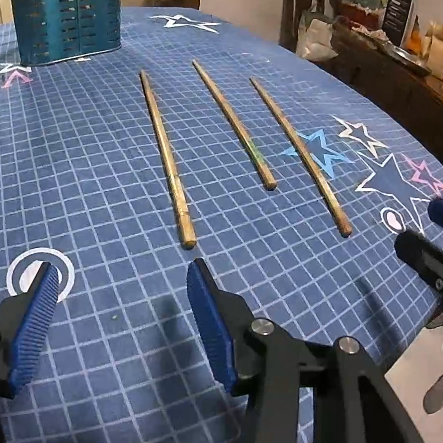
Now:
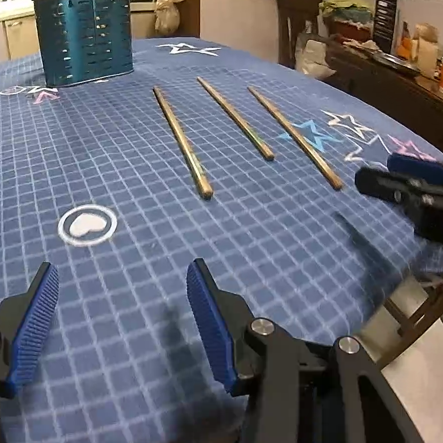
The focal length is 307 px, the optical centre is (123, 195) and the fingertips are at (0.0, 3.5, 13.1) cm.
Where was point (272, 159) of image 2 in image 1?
[274, 188]
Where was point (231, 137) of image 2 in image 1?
[226, 151]
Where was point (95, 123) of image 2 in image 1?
[65, 119]
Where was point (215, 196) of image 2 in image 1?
[199, 244]
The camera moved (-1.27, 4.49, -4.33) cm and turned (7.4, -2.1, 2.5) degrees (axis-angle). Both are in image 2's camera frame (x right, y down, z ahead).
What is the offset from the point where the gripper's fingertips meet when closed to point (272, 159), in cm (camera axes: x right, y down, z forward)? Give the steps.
In image 1: (274, 188)
Lens distortion: noticeable, but triangulation still works here
Without the rotation = (274, 188) rotated by (-7.4, 2.1, -2.5) degrees = (289, 221)
Disparity in y = 221 - 159 = 62 px
Pixels from centre = 221 - 195 = 26 px
Depth = (focal length · move down - pixels from centre · move ahead) / disparity = (307 · 4.49 - 26 · (-4.33)) / 62 = (1378.43 - (-112.58)) / 62 = 1491.01 / 62 = 24.0 cm
Right of the camera ≈ 12.8 cm
Down from the camera ≈ -3.1 cm
From the fingertips = (right, down, depth) - fingertips = (12.8, -3.1, 24.0) - (0.0, 3.5, 13.1) = (12.8, -6.6, 10.9) cm
Between the fingers? no
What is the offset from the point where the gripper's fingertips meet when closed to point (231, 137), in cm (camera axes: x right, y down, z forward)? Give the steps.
In image 1: (226, 151)
Lens distortion: small
Without the rotation = (226, 151) rotated by (-7.4, 2.1, -2.5) degrees = (236, 186)
Disparity in y = 186 - 137 = 49 px
Pixels from centre = 186 - 195 = -9 px
Depth = (focal length · move down - pixels from centre · move ahead) / disparity = (307 · 4.49 - (-9) · (-4.33)) / 49 = (1378.43 - 38.97) / 49 = 1339.46 / 49 = 27.3 cm
Right of the camera ≈ 10.2 cm
Down from the camera ≈ -5.5 cm
From the fingertips = (right, down, depth) - fingertips = (10.2, -5.5, 27.3) - (0.0, 3.5, 13.1) = (10.2, -9.0, 14.2) cm
Between the fingers? no
